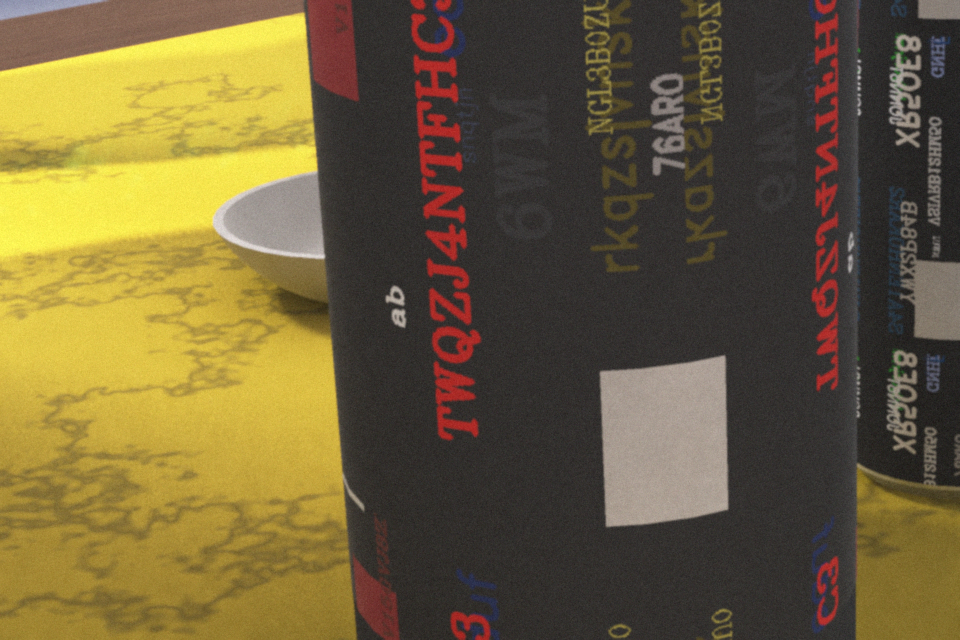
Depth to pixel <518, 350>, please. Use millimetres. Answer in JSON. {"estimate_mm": 329}
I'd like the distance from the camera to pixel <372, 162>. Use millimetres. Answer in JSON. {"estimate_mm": 333}
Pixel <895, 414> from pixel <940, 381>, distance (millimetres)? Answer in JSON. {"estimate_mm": 14}
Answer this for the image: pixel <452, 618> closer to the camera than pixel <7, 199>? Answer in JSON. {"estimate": true}
